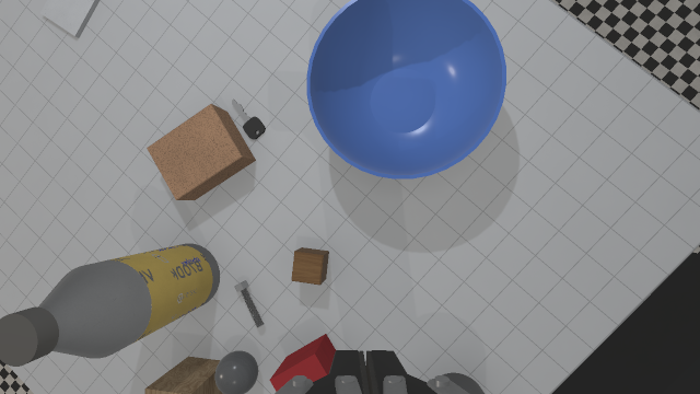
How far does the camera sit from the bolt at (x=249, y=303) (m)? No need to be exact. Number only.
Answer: 0.36
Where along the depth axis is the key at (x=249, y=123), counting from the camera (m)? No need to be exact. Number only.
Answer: 0.37
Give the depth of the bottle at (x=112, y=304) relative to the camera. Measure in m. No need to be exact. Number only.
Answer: 0.25
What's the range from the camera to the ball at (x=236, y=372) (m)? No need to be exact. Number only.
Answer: 0.33
